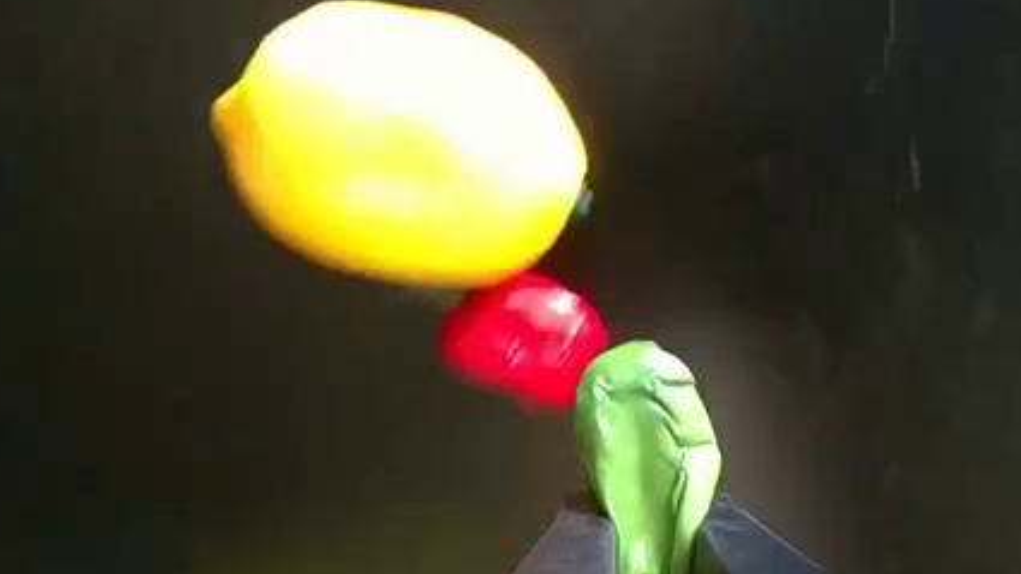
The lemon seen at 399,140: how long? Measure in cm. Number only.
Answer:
7.2
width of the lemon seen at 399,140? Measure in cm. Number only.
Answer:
5.0
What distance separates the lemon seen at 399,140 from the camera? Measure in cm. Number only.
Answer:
13.6
